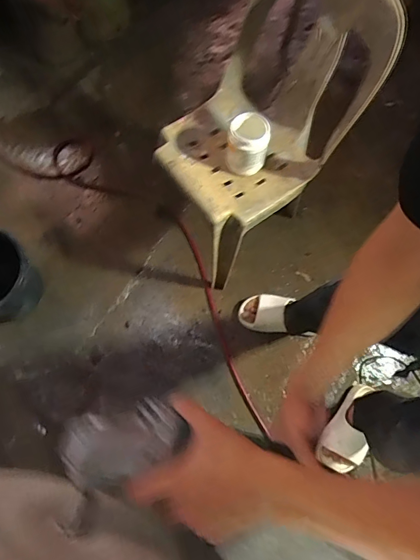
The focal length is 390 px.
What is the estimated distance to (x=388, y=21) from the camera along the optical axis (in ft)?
2.505

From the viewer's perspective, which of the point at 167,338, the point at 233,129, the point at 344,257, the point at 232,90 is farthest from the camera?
the point at 344,257

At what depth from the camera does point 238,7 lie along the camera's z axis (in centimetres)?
169.4

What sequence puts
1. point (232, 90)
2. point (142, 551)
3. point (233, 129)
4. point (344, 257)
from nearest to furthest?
point (142, 551), point (233, 129), point (232, 90), point (344, 257)

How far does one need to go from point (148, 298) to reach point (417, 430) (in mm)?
893

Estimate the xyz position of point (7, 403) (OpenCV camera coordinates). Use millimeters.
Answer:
(-625, 378, 1201)

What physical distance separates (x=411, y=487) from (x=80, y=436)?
28.9 centimetres

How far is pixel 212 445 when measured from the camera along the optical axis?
37.9 cm

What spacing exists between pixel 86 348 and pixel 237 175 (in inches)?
29.38

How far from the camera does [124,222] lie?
4.826ft

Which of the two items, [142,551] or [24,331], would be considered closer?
[142,551]

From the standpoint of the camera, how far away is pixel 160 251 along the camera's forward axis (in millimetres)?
1377

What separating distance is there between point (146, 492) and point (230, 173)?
862mm

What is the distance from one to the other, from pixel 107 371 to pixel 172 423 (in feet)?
3.081

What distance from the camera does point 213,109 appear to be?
1.120 metres

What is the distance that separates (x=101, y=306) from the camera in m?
1.406

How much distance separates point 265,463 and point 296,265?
1112mm

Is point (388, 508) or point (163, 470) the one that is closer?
point (388, 508)

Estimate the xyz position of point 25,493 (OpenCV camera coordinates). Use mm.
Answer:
(-192, 222, 408)

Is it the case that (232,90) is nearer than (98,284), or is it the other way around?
(232,90)

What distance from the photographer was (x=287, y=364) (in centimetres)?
130.0

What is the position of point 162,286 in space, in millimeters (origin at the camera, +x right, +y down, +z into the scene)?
(-166, 20, 1360)

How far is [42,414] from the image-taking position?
1.239 m
